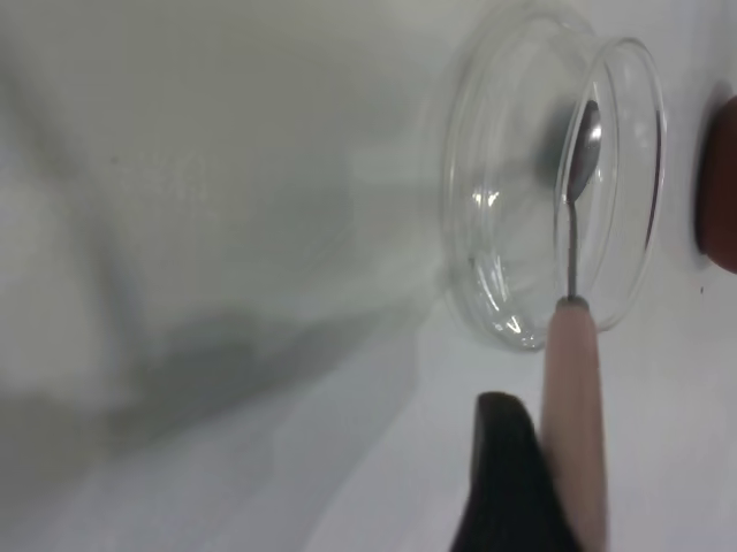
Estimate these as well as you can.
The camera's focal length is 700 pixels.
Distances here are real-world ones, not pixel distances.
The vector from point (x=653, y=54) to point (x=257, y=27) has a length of 19.5 centimetres.
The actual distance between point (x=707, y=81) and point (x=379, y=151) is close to 24.2 centimetres.
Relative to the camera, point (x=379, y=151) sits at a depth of 14.4 centimetres.
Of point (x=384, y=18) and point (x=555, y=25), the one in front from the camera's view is point (x=384, y=18).
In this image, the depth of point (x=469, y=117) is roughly 16.8 centimetres.
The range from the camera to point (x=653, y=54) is 26.2 centimetres.
